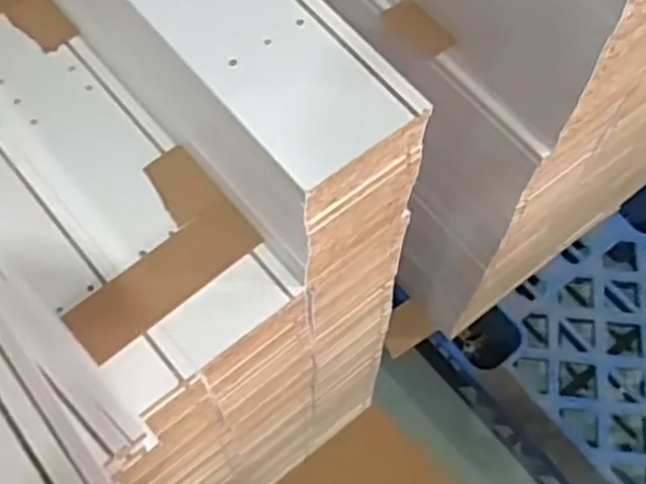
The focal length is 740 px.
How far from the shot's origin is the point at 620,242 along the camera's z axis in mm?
1375

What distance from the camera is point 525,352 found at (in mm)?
1277

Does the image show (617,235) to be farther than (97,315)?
Yes

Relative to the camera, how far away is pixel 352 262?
2.316ft

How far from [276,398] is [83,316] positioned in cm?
29.0

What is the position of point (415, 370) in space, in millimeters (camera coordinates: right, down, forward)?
(166, 231, 1312)

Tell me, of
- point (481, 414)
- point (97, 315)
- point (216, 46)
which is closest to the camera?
point (216, 46)

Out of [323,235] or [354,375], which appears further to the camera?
[354,375]

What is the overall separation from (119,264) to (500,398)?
789 millimetres

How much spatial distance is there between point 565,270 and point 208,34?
942 millimetres

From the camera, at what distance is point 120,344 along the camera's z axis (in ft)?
2.172

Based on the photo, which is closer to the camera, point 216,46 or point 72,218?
point 216,46

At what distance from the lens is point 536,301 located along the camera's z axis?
52.37 inches

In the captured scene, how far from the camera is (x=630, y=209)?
4.618ft

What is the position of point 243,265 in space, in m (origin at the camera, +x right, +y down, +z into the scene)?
(-0.073, 0.022, 0.684)

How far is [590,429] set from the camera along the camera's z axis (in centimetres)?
126.9

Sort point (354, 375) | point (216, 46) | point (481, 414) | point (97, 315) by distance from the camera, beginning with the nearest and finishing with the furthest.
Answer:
1. point (216, 46)
2. point (97, 315)
3. point (354, 375)
4. point (481, 414)

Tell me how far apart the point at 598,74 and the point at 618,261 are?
82.8cm

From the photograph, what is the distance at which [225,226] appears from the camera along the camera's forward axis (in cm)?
69.6

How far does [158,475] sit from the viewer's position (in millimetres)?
791

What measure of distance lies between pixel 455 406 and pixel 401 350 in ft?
0.488

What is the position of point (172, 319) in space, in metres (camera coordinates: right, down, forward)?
(-0.134, 0.069, 0.659)

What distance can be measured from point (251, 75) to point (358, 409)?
731 millimetres
